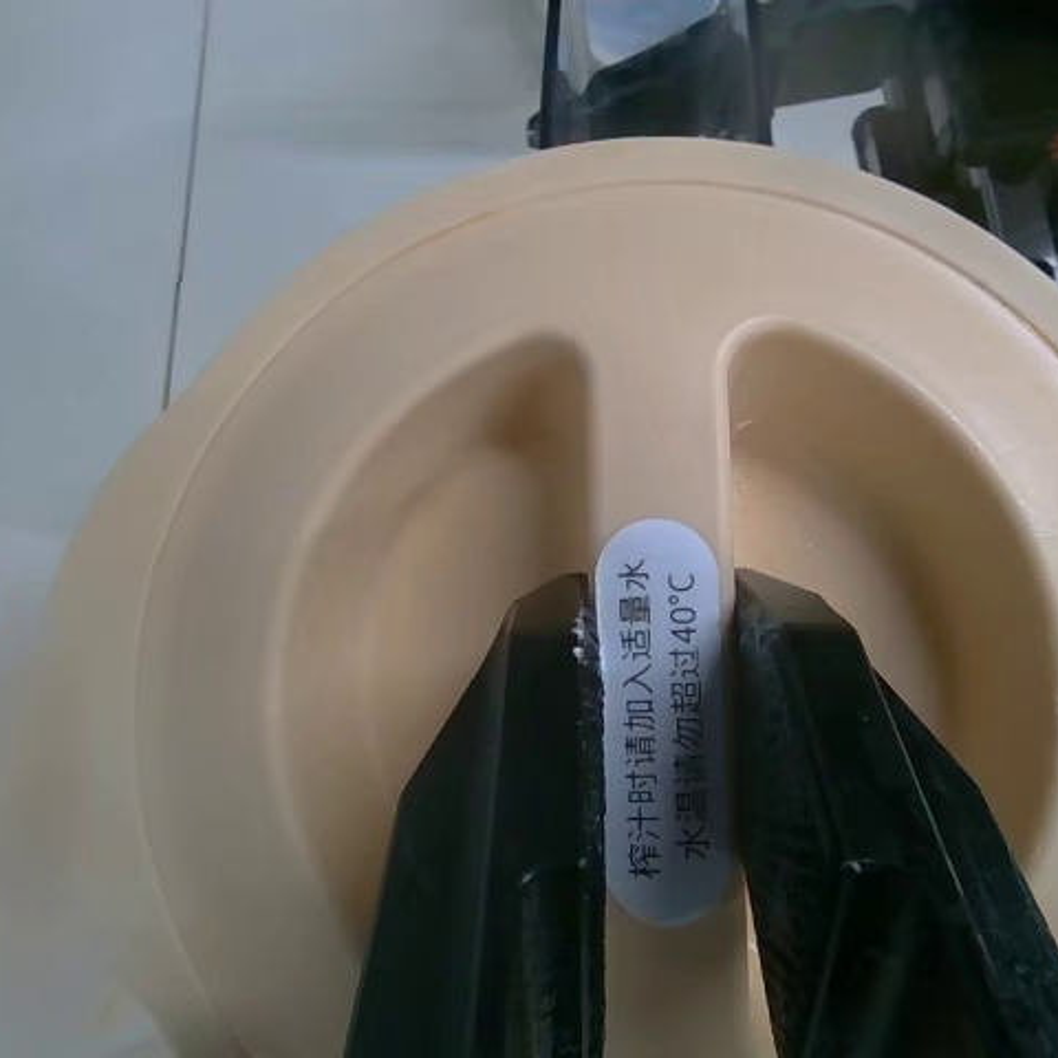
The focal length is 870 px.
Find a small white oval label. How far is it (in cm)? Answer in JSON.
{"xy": [657, 717], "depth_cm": 8.7}
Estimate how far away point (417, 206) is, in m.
0.109
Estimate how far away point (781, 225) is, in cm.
10.6
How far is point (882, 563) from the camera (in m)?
0.112
